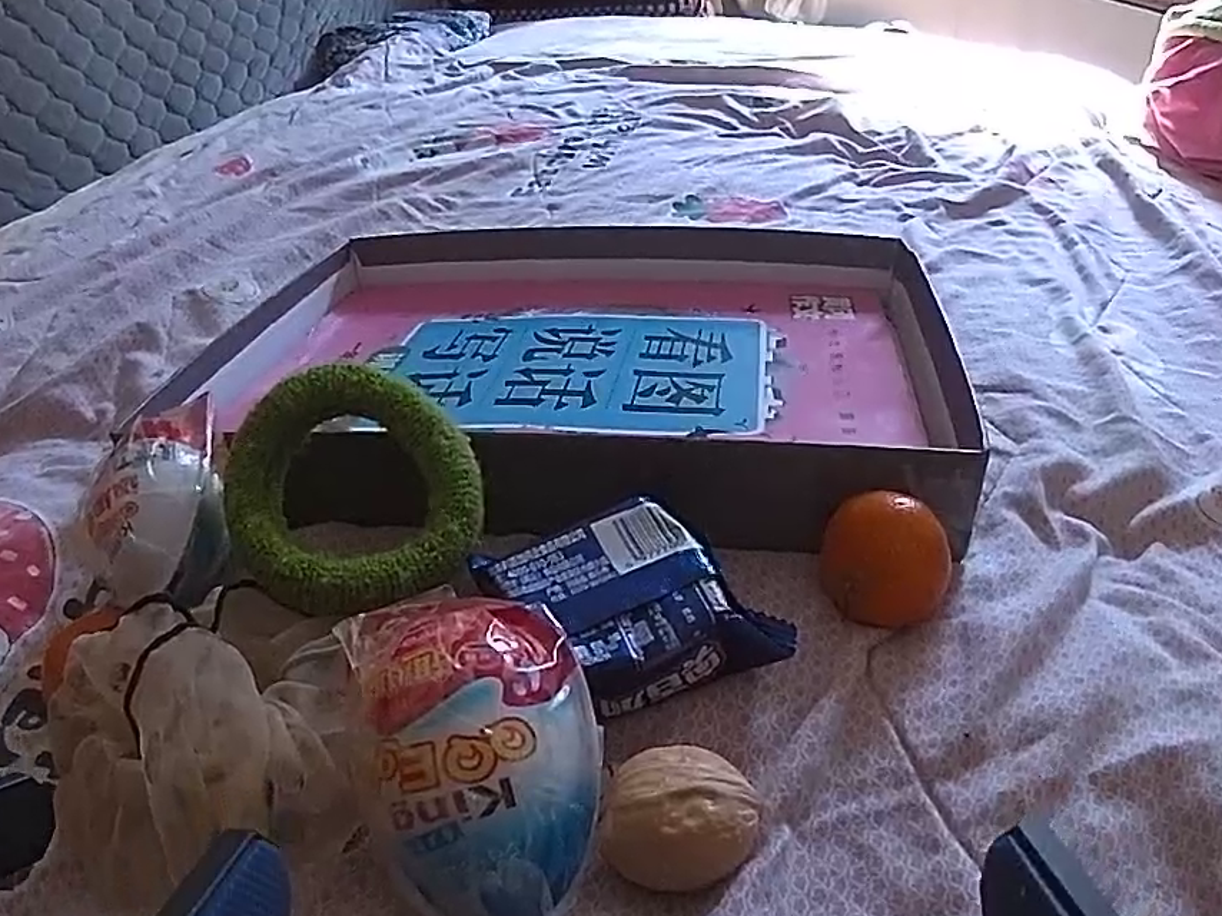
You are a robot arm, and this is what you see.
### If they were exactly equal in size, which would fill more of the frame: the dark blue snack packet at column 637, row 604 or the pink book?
The dark blue snack packet

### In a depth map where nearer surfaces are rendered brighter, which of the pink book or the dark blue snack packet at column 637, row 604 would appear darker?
The pink book

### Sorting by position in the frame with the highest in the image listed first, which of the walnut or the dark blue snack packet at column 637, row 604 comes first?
The dark blue snack packet

